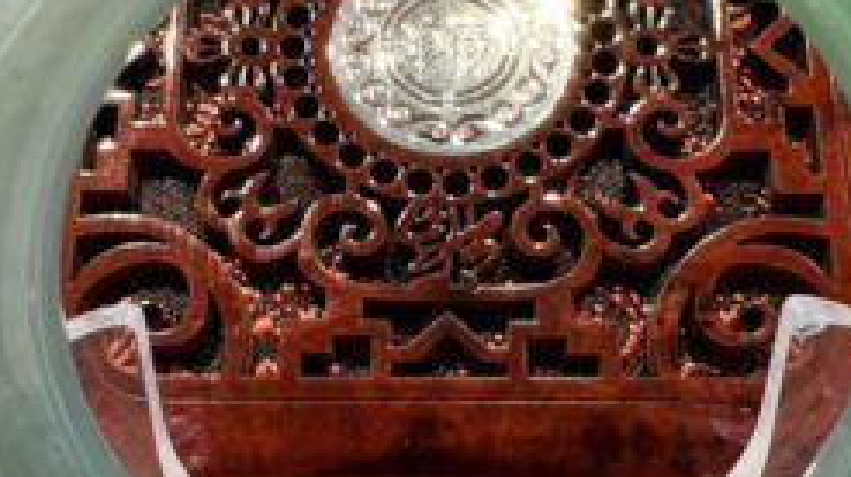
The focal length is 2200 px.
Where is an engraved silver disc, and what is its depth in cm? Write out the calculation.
Position in the image: (454, 50)
Endpoints: (330, 57), (572, 39)
Size in pixels = √((572 - 330)² + (57 - 39)²) = 243 px
Real size ≈ 2.6 cm
Depth = focal length × real size / size in pixels = 2200 × 2.6 / 243 = 23.5 cm
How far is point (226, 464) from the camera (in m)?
0.229
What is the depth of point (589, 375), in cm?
23.1
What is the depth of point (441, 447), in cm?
23.1
